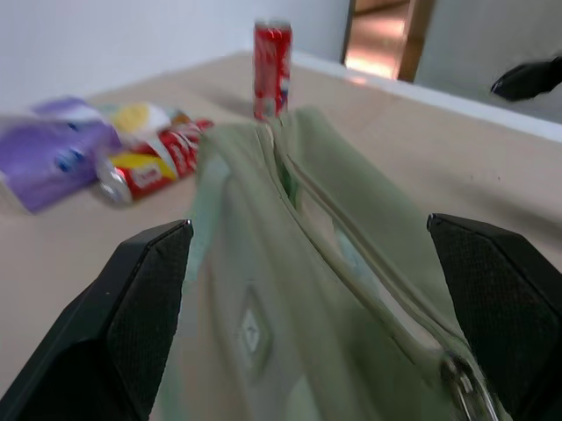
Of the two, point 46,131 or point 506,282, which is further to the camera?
point 46,131

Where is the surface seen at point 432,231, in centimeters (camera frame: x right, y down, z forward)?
(4.6, 0.6, 10.5)

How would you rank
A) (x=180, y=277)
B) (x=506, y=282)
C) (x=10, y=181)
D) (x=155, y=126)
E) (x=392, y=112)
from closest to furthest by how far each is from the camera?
(x=506, y=282) < (x=180, y=277) < (x=10, y=181) < (x=155, y=126) < (x=392, y=112)

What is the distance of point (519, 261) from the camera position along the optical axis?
0.067 m

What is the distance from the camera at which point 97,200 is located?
38.3cm

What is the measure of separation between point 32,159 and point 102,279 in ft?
1.156

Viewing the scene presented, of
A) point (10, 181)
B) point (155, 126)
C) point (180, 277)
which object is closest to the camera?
point (180, 277)

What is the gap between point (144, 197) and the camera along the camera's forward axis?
0.391 metres

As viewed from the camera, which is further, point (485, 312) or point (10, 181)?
point (10, 181)

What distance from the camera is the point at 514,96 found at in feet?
0.859

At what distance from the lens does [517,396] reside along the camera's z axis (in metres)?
0.066

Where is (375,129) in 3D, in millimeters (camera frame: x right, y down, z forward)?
(153, -133, 565)

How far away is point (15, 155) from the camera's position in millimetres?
336

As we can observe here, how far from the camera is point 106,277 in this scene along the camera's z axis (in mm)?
68

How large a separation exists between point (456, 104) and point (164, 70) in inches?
23.42

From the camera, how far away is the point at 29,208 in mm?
349

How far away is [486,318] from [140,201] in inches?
14.74

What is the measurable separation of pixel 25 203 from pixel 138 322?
363 millimetres

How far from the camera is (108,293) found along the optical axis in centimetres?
6.3

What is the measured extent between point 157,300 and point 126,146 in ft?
1.191

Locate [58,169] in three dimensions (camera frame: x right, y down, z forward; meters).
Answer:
(-0.231, -0.042, 0.351)
